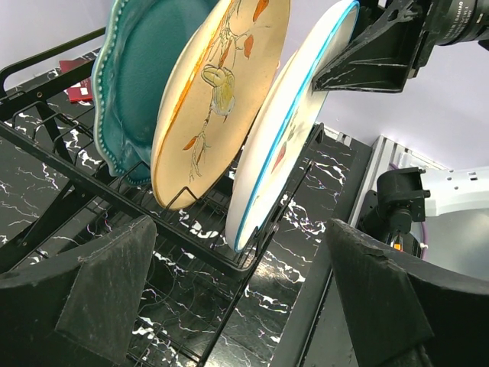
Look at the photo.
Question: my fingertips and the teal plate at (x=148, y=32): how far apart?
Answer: 15.6 centimetres

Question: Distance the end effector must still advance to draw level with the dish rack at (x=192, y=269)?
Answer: 11.9 centimetres

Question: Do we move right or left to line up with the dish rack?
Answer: Left

